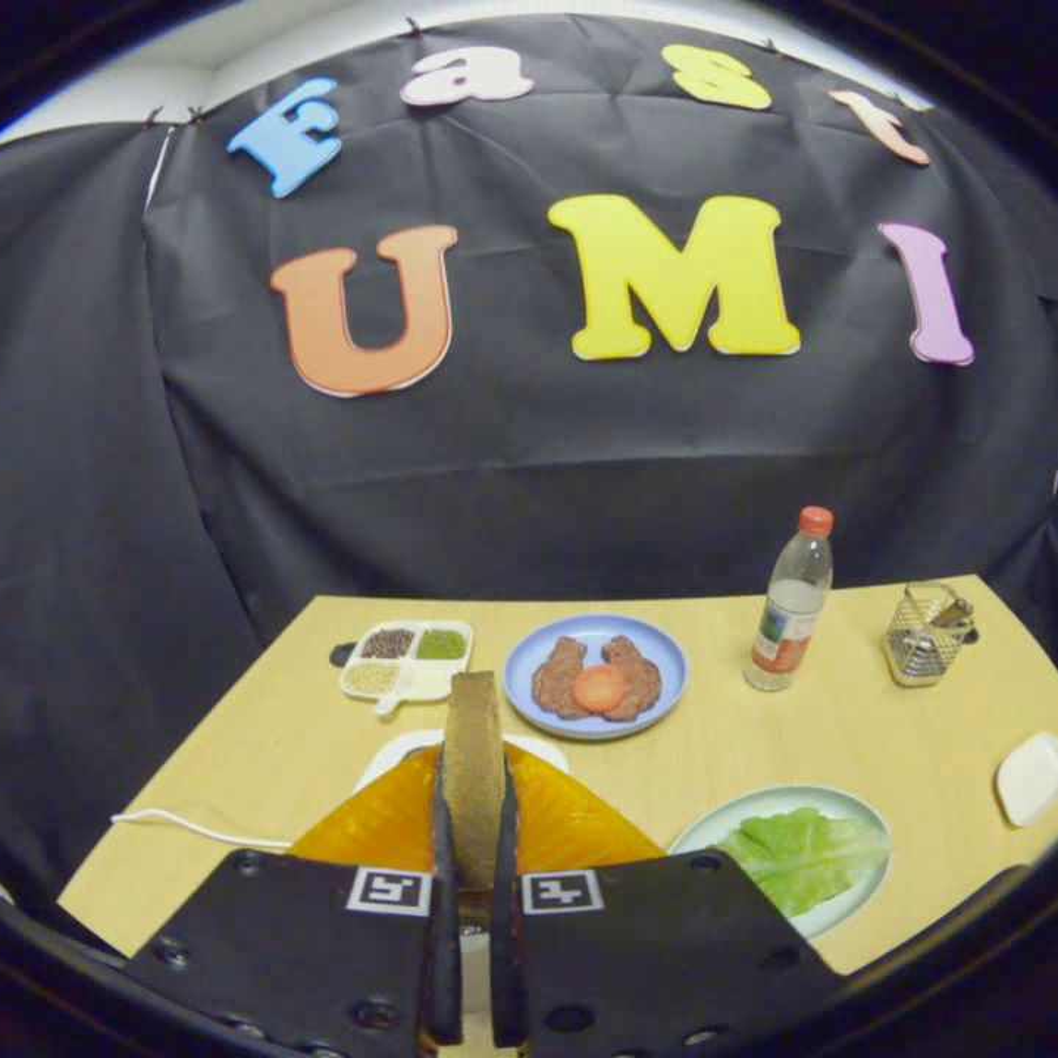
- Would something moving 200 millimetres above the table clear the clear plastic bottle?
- No
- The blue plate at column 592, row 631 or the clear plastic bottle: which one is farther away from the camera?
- The blue plate
